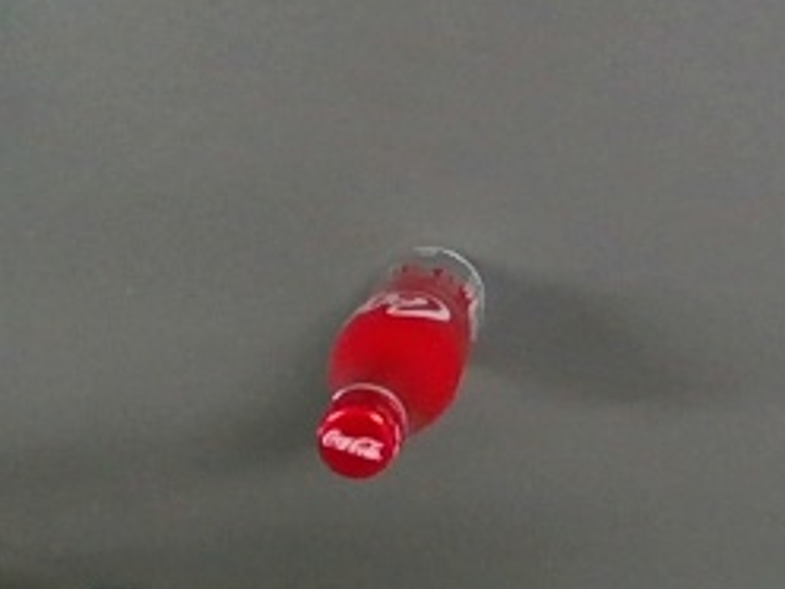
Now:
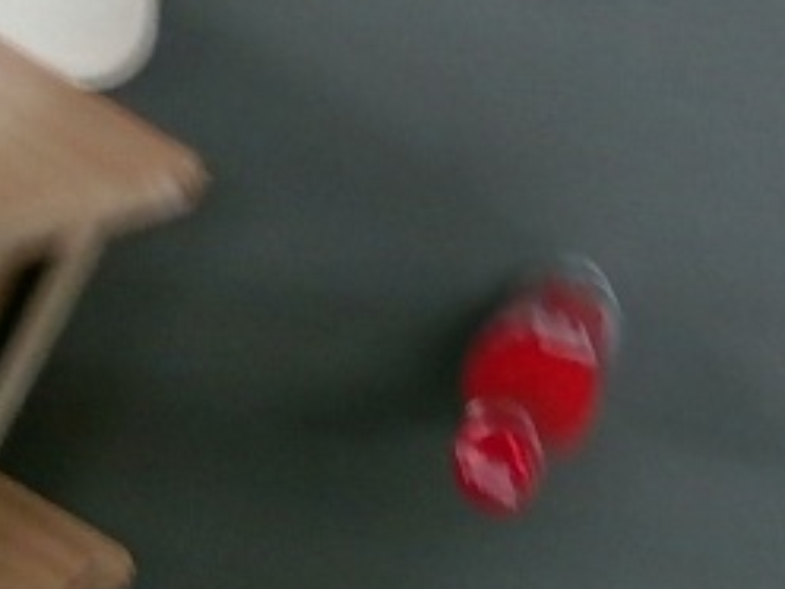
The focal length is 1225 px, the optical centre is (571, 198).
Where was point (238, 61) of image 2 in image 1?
[57, 122]
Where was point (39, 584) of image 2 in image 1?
out of view
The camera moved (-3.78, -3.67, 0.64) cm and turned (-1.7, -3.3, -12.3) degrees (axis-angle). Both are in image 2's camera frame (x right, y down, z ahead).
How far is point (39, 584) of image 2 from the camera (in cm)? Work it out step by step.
Same point in image 1: out of view, so can't triangulate
Estimated depth ≈ 59.8 cm
